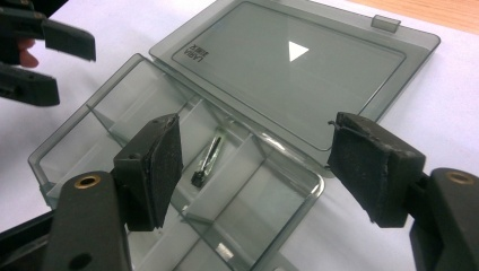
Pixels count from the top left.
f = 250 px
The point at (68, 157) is 20 mm above the table.
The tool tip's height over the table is 71 mm.
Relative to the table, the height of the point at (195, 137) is 19 mm.
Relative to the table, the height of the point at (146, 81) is 18 mm.
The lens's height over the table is 172 mm.
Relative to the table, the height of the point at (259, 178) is 0 mm.
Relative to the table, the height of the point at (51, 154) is 35 mm.
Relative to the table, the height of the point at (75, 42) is 71 mm.
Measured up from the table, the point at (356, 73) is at 0 mm.
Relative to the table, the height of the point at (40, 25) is 90 mm.
